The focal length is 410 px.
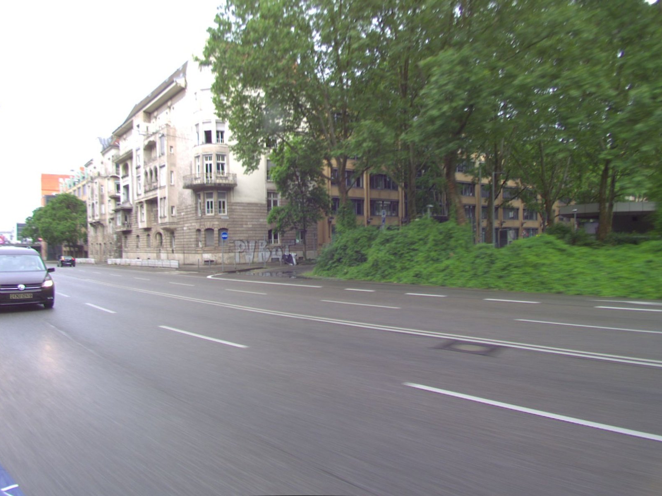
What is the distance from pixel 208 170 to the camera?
4528 cm

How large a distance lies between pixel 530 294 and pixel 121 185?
58072 mm

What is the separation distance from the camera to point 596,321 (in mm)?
9627

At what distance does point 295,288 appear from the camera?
61.8 ft

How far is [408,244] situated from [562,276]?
7.39 metres

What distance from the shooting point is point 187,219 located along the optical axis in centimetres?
4173

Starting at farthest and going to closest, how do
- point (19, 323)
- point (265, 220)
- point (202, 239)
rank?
point (265, 220), point (202, 239), point (19, 323)

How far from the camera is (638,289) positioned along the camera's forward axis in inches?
582

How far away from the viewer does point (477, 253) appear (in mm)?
19061

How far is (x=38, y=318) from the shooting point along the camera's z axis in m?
9.77

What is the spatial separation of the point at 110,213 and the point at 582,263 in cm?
6616

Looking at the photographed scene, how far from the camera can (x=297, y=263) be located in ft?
134

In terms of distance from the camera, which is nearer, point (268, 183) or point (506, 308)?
point (506, 308)

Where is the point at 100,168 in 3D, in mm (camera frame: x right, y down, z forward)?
(-39307, -13108, 67819)

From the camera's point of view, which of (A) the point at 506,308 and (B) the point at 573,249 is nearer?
(A) the point at 506,308

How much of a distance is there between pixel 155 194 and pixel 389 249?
110ft

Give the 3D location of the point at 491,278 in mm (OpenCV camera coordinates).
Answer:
(6786, 1263, 18074)

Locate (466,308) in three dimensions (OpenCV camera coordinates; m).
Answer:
(3.77, 1.64, 11.87)

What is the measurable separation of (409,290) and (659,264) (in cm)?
860

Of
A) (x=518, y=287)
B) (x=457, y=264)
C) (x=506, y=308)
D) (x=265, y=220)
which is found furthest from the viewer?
(x=265, y=220)

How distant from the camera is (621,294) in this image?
15010mm

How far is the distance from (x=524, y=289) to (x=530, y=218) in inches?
2576

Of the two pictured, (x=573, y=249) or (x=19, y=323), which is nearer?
(x=19, y=323)
